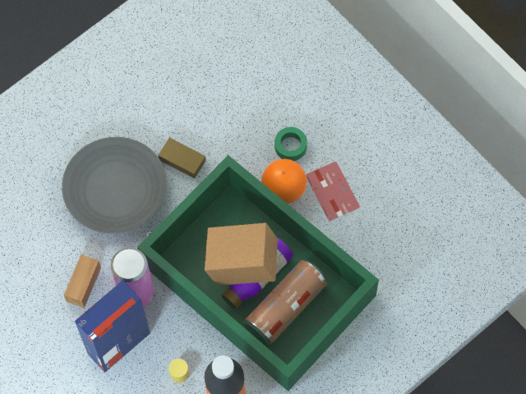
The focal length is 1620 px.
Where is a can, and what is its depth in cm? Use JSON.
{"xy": [133, 272], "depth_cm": 232.9}
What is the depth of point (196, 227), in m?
2.494
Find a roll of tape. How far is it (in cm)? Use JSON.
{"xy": [292, 134], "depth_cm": 254.0}
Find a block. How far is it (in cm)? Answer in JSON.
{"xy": [82, 281], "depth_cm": 243.2}
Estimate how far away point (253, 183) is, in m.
2.442
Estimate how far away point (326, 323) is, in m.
2.358
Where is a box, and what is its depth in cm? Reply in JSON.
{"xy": [241, 254], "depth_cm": 236.4}
